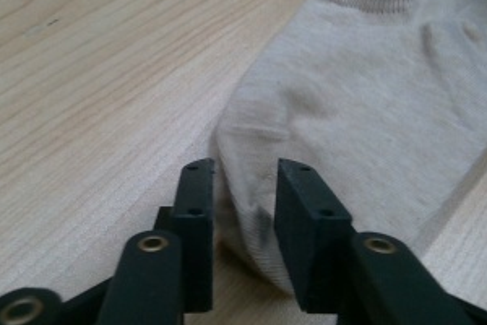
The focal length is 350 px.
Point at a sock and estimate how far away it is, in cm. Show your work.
Location: (374, 98)
Edge pixels: (267, 47), (468, 181)
Apparent span = sqrt((468 - 267)**2 + (181 - 47)**2) = 242 px
Physical span ~ 9.4 cm
Distance from the camera = focal length * physical span / apparent span = 350 * 9.4 / 242 = 13.6 cm
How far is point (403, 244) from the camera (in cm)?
6.9
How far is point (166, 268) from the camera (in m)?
0.06
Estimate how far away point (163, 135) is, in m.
0.14
